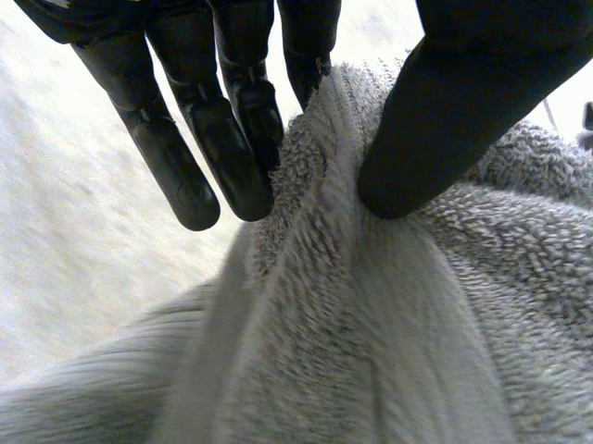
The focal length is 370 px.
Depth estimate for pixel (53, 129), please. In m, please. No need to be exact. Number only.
0.54
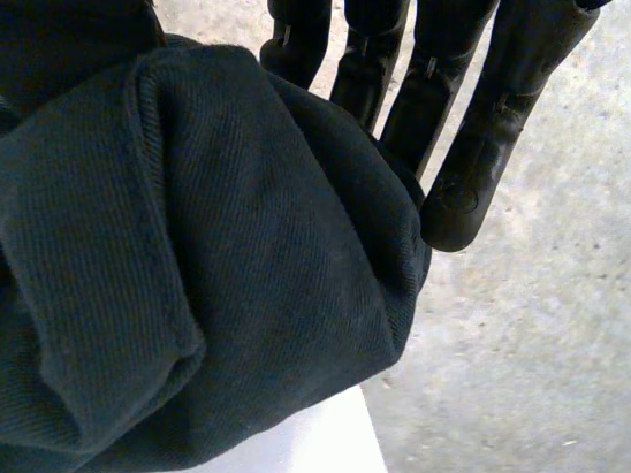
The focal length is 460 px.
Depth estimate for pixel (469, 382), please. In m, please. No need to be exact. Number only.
0.55
